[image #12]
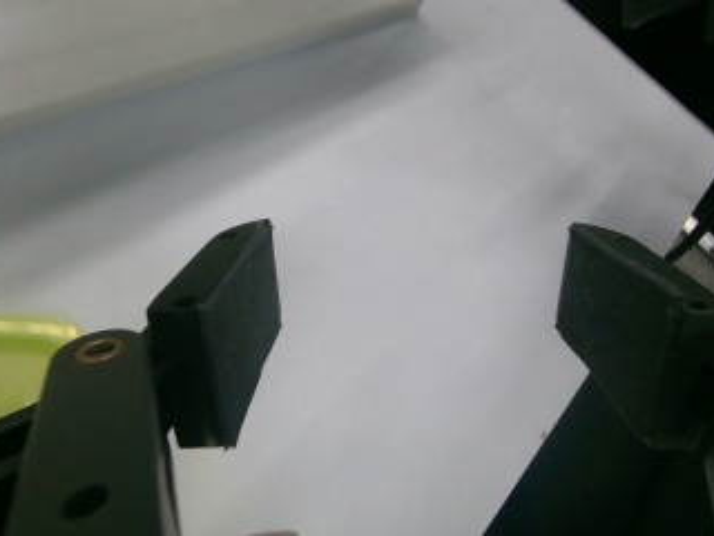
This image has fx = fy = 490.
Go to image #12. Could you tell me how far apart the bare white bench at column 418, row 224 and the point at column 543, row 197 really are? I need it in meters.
Roughly 0.108 m.
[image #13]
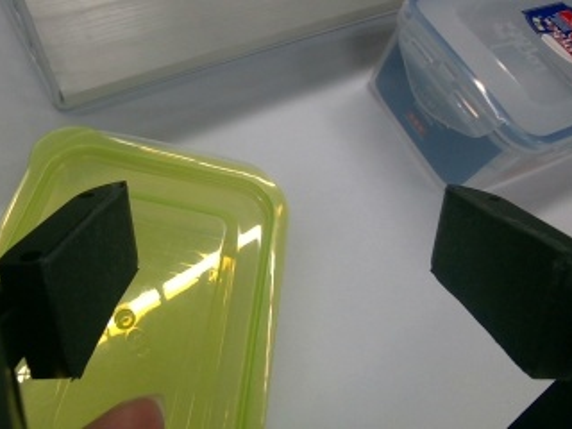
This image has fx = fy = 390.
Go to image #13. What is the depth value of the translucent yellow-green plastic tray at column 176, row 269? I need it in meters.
Roughly 0.190 m.
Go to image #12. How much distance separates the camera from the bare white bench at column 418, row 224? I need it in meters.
Roughly 0.280 m.
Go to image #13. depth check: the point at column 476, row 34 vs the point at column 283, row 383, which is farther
The point at column 476, row 34.
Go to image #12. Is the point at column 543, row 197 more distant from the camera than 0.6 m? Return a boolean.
False
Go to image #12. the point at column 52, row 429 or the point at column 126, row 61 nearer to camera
The point at column 52, row 429.
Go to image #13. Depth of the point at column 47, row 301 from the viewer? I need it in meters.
Roughly 0.066 m.
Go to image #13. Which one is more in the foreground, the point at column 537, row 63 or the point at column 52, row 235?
The point at column 52, row 235.
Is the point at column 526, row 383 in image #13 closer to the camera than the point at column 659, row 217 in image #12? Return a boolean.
True
